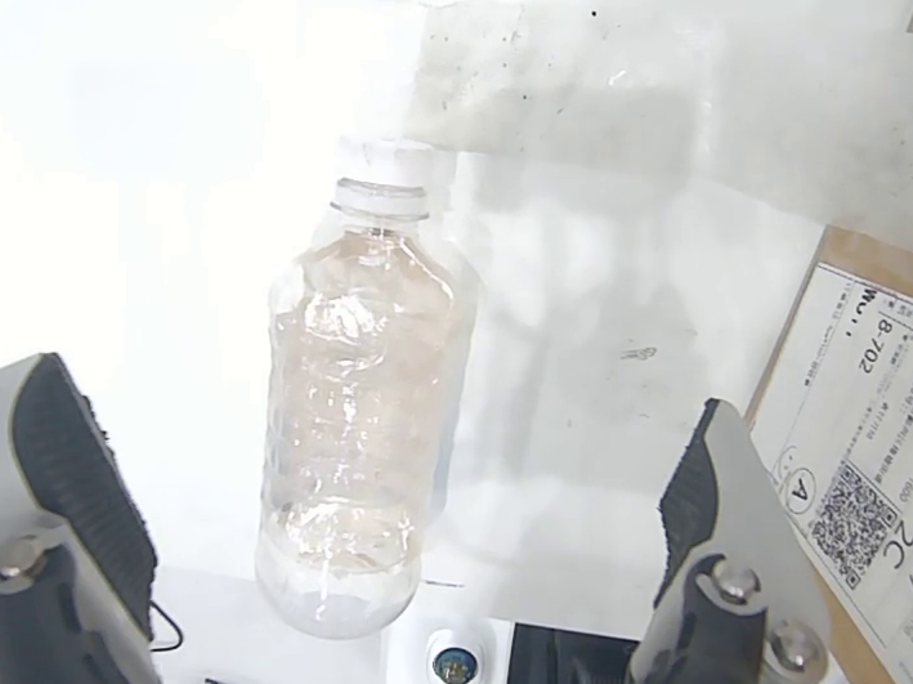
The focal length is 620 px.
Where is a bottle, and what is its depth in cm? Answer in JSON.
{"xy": [366, 313], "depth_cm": 18.8}
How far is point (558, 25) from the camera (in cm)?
19.4
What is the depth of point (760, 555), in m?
0.086
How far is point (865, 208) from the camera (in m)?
0.195
